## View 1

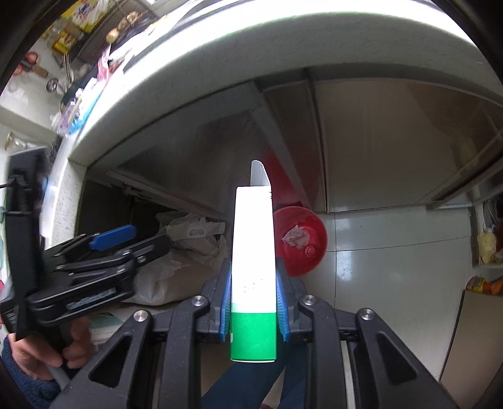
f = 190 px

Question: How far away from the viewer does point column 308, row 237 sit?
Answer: Its depth is about 75.4 centimetres.

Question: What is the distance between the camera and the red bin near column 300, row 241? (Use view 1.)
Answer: Maybe 75.8 centimetres.

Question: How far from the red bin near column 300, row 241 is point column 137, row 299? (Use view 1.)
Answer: Estimated: 63.0 centimetres.

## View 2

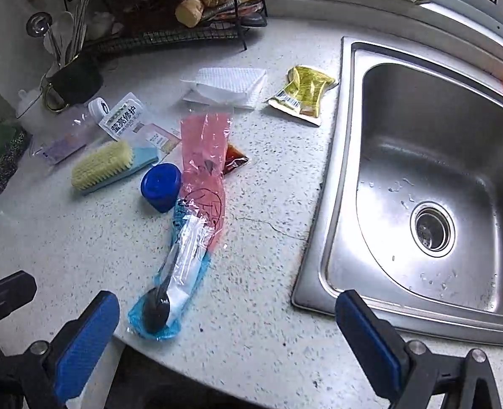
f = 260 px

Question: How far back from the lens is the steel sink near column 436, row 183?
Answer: The depth is 42.4 centimetres.

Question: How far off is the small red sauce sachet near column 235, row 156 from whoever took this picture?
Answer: It's about 25.7 centimetres away.

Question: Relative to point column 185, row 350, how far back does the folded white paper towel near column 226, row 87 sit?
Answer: 9.6 centimetres.

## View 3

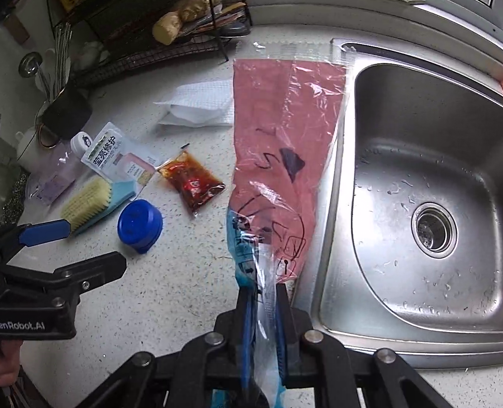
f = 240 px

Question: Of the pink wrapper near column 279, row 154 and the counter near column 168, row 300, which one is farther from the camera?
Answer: The counter.

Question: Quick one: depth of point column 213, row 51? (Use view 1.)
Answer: Roughly 9.4 centimetres.

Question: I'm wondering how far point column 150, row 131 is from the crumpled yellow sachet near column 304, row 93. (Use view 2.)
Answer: About 19.3 centimetres.

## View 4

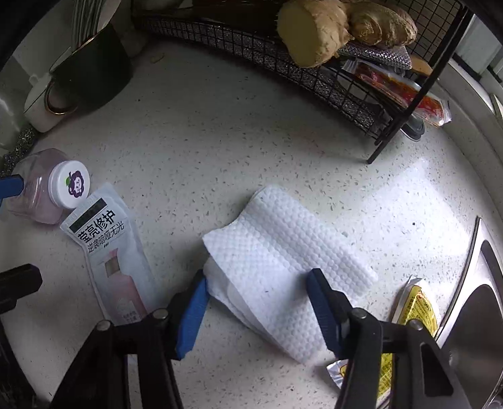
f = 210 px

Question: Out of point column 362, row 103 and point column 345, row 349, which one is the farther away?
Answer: Point column 362, row 103 lies farther out.

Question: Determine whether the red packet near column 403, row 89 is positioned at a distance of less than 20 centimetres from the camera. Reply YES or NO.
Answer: YES.

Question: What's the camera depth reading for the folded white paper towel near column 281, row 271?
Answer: Estimated at 11.0 centimetres.

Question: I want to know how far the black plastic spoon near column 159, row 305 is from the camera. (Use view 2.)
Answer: About 18.3 centimetres.

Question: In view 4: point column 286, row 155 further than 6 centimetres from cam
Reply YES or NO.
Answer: YES.

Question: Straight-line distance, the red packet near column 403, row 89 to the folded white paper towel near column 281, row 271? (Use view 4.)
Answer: Approximately 14.6 centimetres.

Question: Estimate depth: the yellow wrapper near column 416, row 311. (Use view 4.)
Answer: 9.5 centimetres, roughly.

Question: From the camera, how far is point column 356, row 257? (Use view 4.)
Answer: Looks like 11.0 centimetres.

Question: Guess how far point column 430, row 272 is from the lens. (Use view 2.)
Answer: The depth is 35.8 centimetres.

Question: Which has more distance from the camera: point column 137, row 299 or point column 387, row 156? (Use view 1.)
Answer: I think point column 137, row 299.

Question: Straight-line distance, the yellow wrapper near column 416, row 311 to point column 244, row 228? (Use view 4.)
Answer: Looks like 13.7 centimetres.

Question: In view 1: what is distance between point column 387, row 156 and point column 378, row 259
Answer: Around 57.5 centimetres.

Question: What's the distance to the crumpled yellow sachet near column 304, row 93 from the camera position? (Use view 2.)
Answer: Somewhere near 28.3 centimetres.

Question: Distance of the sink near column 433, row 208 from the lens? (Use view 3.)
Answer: 35.0 centimetres or so.

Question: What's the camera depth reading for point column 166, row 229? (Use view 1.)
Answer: 61.3 centimetres, roughly.

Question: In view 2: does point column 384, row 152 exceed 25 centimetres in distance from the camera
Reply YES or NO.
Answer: YES.

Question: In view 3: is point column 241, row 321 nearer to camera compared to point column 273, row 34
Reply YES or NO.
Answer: YES.

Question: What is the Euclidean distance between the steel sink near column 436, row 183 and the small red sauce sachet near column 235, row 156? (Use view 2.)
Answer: About 42.5 centimetres, straight-line.

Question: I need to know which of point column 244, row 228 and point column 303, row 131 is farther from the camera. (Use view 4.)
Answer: It's point column 303, row 131.

